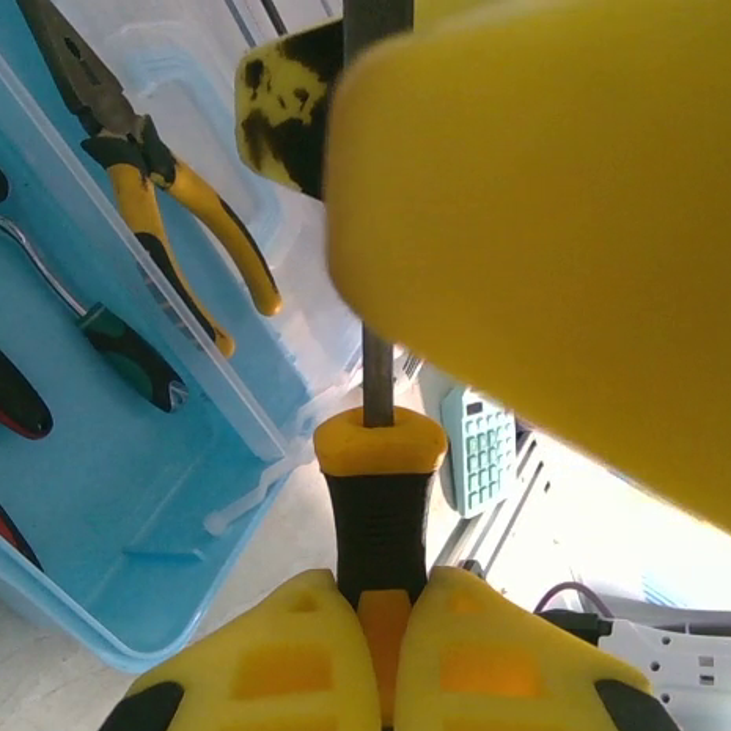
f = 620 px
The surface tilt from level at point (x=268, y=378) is 4 deg.
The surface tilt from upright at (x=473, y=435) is 80 deg.
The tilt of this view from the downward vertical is 54 deg.
